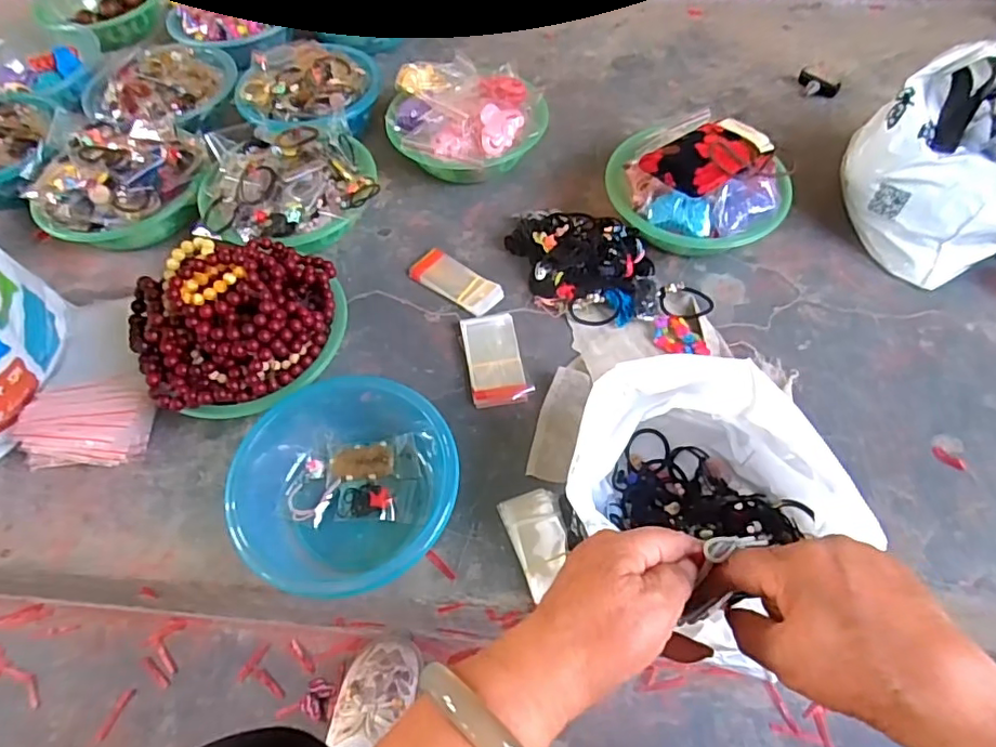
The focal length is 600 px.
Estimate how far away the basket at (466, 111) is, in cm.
92.0
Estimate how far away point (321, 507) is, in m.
0.597
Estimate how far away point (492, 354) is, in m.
0.726
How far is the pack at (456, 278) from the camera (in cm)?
80.9
